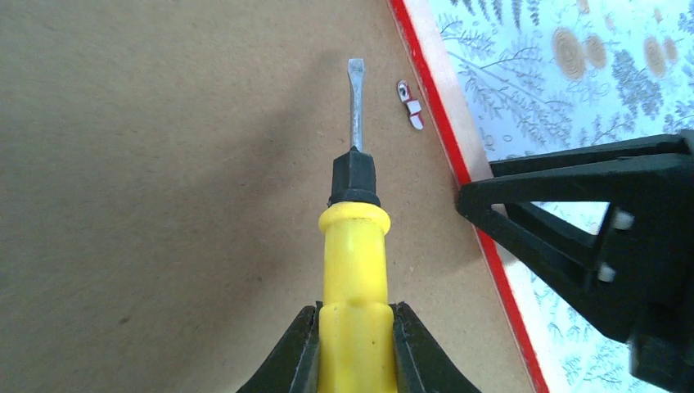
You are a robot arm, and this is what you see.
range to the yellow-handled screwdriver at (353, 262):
83 mm.
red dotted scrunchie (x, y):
Not in this picture.
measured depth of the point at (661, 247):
109 mm.
